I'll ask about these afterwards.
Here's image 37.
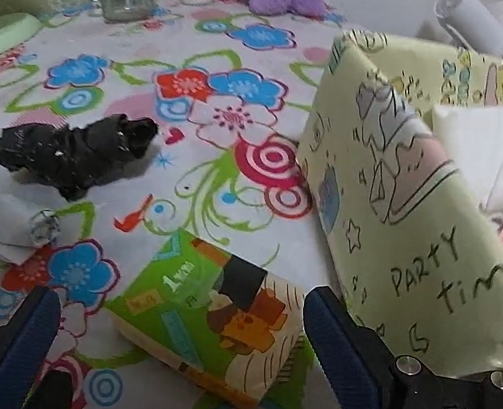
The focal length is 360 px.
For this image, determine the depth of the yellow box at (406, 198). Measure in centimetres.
about 10.9 cm
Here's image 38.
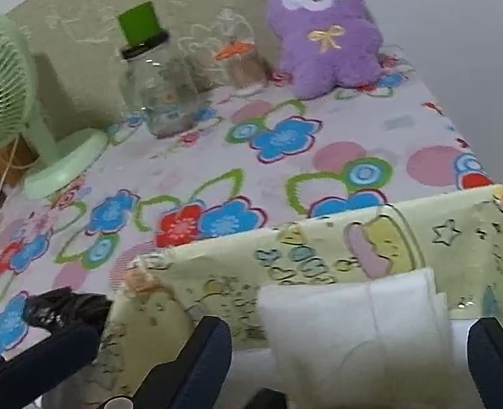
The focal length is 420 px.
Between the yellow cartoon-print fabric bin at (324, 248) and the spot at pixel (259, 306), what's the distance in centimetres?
about 4.4 cm
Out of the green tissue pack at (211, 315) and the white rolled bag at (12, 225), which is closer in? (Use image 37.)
the green tissue pack
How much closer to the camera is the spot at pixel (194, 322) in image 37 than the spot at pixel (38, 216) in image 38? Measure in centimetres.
42.3 cm
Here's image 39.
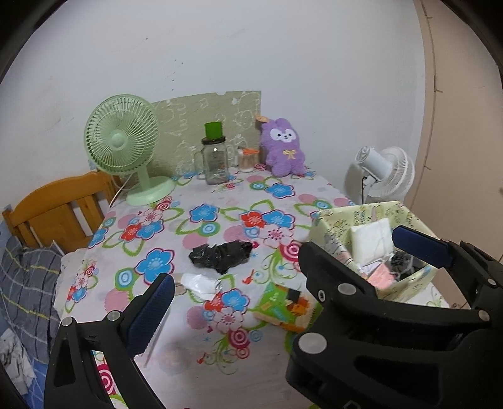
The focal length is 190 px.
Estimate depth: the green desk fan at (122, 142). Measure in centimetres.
about 35.3 cm
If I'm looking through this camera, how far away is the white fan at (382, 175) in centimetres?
about 67.7 cm
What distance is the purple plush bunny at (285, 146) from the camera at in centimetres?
about 58.9 cm
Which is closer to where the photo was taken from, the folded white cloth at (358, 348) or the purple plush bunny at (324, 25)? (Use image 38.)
the folded white cloth
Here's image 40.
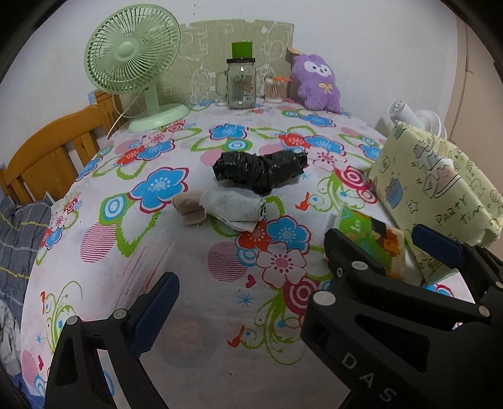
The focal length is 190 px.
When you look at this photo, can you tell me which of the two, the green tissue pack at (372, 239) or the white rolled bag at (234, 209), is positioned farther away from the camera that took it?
the white rolled bag
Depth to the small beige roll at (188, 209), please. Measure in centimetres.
about 18.1 cm
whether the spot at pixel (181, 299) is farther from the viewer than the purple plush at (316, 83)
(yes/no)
no
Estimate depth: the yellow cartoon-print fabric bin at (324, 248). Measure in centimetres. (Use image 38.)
about 19.3 cm
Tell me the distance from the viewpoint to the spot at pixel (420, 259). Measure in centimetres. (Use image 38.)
about 18.9 cm
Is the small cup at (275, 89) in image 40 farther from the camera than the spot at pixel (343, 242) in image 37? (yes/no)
yes
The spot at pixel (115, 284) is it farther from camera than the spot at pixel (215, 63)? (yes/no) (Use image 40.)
no
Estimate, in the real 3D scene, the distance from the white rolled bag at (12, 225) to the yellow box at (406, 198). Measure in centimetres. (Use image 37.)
about 18.5 cm
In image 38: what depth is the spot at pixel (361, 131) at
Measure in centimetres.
about 42.6 cm
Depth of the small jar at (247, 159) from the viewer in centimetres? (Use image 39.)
about 62.4 cm
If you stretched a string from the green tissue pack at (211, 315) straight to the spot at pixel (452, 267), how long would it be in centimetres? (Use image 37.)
about 8.9 cm
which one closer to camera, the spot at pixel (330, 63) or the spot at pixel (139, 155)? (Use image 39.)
the spot at pixel (139, 155)
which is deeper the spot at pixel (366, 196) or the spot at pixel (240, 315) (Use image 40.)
the spot at pixel (366, 196)
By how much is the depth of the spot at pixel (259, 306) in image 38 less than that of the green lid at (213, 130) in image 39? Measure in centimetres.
29.6 cm
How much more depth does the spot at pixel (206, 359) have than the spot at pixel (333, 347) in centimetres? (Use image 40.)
about 5.2 cm
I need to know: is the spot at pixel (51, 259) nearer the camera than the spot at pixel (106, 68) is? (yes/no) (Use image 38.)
yes
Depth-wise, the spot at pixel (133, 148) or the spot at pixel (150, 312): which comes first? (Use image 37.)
the spot at pixel (150, 312)
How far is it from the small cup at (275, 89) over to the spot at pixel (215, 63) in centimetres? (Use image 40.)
about 20.2 cm
